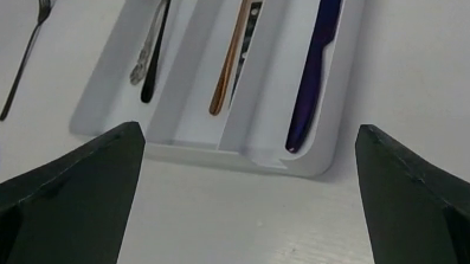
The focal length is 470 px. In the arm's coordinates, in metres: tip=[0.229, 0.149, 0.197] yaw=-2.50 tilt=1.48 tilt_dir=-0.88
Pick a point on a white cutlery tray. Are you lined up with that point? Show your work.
White cutlery tray: pixel (243, 139)
Going straight down, the gripper lands at: (402, 255)
Offset right in the image: about -0.110 m
Offset up in the image: about 0.100 m
Image right, in the arm's axes = (cos(yaw), sin(yaw)) = (cos(-2.50), sin(-2.50)) = (-0.801, -0.598)
Image up, in the arm's axes = (-sin(yaw), cos(yaw)) = (0.598, -0.801)
Move = offset right * image right + offset up * image up = -0.110 * (-0.801, -0.598) + 0.100 * (0.598, -0.801) = (0.148, -0.014) m
New position = tip + move = (0.229, 0.149) + (0.148, -0.014) = (0.377, 0.135) m
Distance to move = sqrt(0.148^2 + (-0.014)^2) = 0.149 m
Lined up (within 0.02 m)? 0.149 >= 0.02, so no
